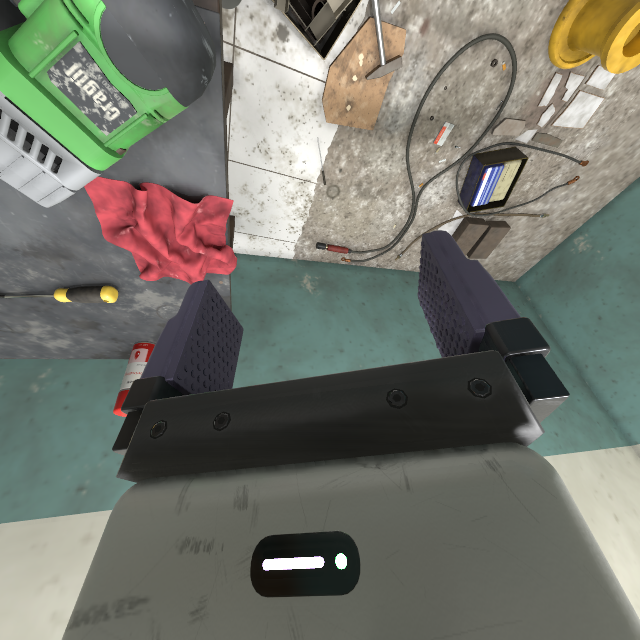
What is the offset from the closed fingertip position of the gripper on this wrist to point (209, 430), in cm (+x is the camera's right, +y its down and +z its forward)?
(-2.7, 4.3, -6.4)

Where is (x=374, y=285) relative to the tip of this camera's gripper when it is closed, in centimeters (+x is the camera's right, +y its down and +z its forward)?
(28.8, -16.7, 128.1)

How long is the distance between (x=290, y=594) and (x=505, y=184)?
1.400 meters

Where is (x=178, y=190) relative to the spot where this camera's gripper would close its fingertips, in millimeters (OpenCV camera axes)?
(-206, -173, 259)

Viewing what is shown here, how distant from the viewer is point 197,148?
0.348 meters

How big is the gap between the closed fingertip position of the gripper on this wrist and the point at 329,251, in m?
1.281

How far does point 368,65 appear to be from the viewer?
2.562 feet

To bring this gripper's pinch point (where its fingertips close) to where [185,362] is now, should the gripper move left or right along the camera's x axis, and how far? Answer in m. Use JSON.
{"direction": "left", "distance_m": 0.048}

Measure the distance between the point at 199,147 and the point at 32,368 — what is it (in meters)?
0.937

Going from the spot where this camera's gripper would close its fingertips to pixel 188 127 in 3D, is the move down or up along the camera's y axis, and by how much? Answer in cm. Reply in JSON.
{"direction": "up", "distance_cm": 22.1}

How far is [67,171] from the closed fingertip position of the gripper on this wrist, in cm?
30.1

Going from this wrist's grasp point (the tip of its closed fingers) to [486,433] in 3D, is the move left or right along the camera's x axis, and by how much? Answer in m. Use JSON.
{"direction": "right", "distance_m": 0.033}

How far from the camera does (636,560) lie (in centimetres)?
92.4

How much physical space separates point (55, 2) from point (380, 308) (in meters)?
1.249

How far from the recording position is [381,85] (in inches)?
32.39

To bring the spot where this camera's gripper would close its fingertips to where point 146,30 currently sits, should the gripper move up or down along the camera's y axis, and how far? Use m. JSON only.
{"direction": "up", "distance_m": 0.194}

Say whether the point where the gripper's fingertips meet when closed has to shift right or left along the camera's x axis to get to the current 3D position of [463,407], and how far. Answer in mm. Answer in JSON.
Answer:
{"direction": "right", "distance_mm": 31}

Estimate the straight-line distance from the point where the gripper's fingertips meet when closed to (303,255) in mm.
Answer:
1280

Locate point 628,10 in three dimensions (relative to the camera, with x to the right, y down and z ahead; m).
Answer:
(0.741, -0.743, 0.642)

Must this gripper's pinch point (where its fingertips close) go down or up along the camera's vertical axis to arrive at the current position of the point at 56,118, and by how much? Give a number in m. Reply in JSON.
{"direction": "up", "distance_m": 0.153}
